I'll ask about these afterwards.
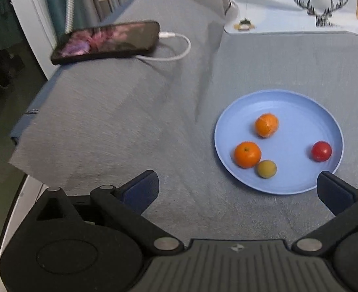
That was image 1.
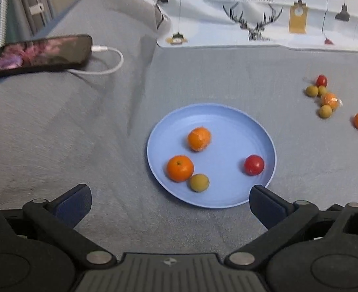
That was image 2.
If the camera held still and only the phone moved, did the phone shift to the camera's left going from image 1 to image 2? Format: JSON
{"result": "yes"}

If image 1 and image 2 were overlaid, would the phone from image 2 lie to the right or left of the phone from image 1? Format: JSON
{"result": "left"}

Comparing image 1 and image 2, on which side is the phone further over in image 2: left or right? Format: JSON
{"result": "left"}

